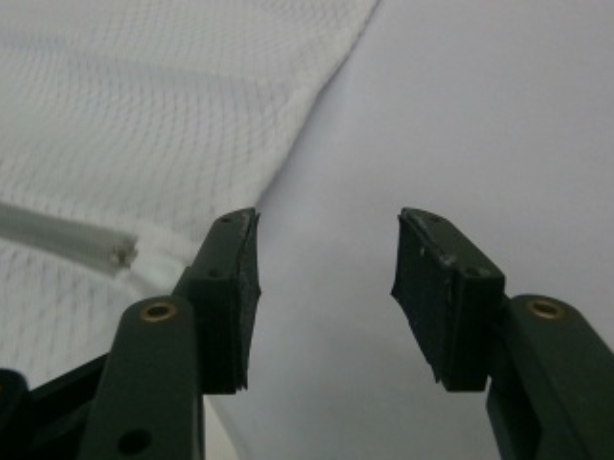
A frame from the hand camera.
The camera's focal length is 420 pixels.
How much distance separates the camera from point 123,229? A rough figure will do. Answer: Approx. 16 cm
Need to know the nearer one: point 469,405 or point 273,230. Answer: Point 469,405
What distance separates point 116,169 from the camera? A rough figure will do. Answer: Approx. 19 cm
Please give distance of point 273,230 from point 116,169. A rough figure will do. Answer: Approx. 8 cm
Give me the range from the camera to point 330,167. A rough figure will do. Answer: Approx. 18 cm
